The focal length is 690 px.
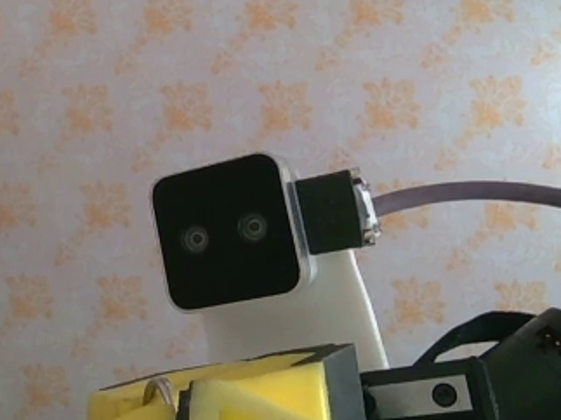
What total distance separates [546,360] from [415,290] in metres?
0.433

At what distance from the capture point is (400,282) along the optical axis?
67.0cm

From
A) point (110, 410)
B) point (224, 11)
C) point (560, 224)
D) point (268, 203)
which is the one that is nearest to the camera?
point (110, 410)

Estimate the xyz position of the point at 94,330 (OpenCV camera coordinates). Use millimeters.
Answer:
(-185, 120, 668)

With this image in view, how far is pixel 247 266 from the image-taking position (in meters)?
0.199

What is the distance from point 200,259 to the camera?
0.663ft

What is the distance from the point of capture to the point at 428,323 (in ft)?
2.222

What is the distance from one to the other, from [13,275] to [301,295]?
53.2 centimetres

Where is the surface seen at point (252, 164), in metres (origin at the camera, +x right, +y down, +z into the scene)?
(-0.009, -0.014, 0.201)

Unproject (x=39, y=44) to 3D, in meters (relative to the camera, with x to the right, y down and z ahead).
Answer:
(-0.229, -0.158, 0.619)

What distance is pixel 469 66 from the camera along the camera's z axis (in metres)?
0.634

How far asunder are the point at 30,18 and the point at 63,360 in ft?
1.115

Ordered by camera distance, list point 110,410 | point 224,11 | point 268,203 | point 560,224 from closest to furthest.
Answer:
point 110,410
point 268,203
point 224,11
point 560,224

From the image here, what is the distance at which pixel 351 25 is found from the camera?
2.052 feet

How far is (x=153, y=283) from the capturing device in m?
0.662

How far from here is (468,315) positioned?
0.676 m

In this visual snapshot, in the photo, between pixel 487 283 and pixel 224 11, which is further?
pixel 487 283

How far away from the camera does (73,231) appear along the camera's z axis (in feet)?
2.136

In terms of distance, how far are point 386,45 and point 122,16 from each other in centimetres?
24.4

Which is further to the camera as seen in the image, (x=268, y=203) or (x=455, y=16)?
(x=455, y=16)

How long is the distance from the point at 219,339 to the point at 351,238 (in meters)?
0.049

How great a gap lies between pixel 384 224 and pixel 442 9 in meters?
0.200
